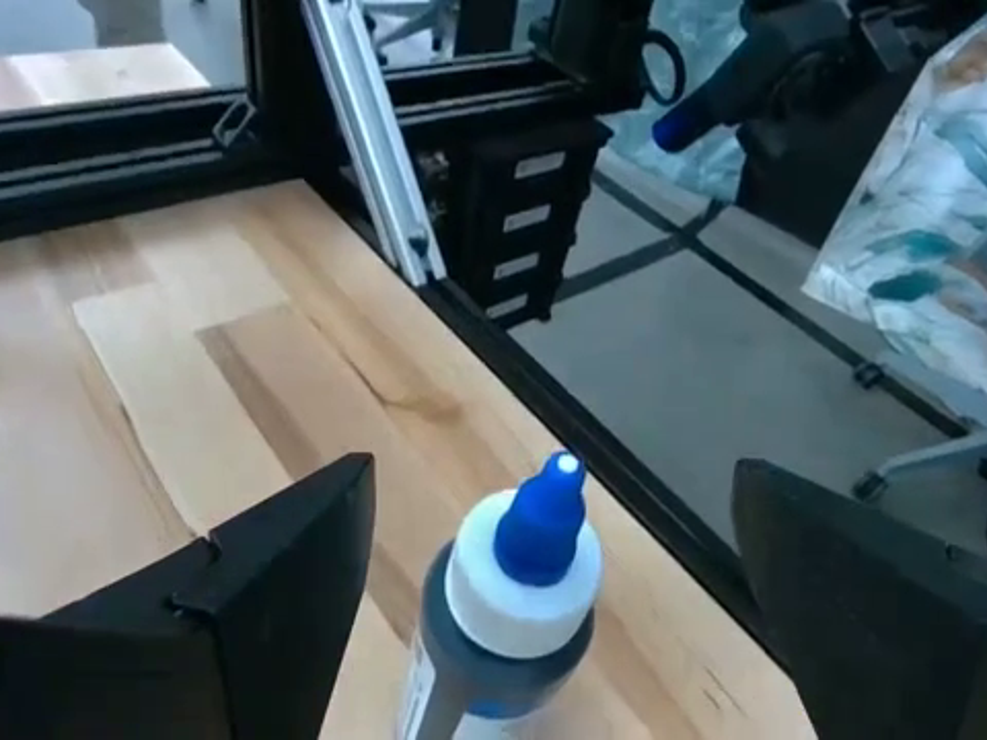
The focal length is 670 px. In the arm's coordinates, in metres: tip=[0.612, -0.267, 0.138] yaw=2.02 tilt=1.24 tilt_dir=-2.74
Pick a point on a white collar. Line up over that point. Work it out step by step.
White collar: pixel (519, 615)
Spot straight below the gripper: (568, 492)
Error right in the picture ≈ -0.005 m
Error up in the picture ≈ -0.011 m
Picture right, in the arm's axes = (cos(yaw), sin(yaw)) = (cos(2.02), sin(2.02)) = (-0.434, 0.901)
Picture up, in the arm's axes = (-sin(yaw), cos(yaw)) = (-0.901, -0.434)
Move = error right * picture right + error up * picture up = -0.005 * (-0.434, 0.901) + (-0.011) * (-0.901, -0.434) = (0.012, 0.000) m
New position = tip + move = (0.612, -0.267) + (0.012, 0.000) = (0.624, -0.267) m
Length of the move = sqrt(0.012^2 + 0.000^2) = 0.012 m
Already lined up (within 0.02 m)? 0.012 < 0.02, so yes
